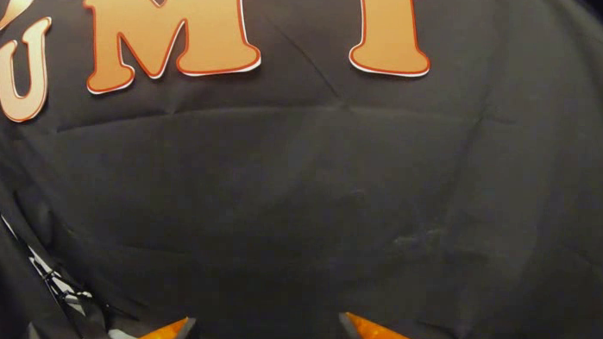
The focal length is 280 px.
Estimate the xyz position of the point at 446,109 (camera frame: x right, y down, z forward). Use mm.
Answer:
(303, -151, 512)

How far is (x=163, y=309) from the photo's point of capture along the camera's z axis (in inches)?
28.71

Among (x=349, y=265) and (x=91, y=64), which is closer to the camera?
(x=91, y=64)

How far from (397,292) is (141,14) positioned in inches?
39.24

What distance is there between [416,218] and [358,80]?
0.362 meters

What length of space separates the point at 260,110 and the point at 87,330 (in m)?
1.173

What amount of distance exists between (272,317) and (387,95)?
73.4 cm

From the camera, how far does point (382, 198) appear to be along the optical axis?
57.1 cm

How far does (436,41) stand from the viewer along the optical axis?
46.5 centimetres

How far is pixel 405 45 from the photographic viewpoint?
46.9 cm

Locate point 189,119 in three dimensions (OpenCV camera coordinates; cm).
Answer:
(-21.3, -11.7, 50.3)

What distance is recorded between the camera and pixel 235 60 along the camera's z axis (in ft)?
1.543

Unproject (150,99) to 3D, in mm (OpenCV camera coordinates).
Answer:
(-293, -172, 483)

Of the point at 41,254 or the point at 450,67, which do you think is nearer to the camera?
the point at 450,67

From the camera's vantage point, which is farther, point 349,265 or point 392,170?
point 349,265

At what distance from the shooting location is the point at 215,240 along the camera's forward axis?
605 millimetres

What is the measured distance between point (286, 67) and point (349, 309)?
28.05 inches

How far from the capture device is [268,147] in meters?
0.530

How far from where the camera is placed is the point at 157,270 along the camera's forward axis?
2.145ft

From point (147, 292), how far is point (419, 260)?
2.698 feet

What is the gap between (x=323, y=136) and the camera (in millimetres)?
525
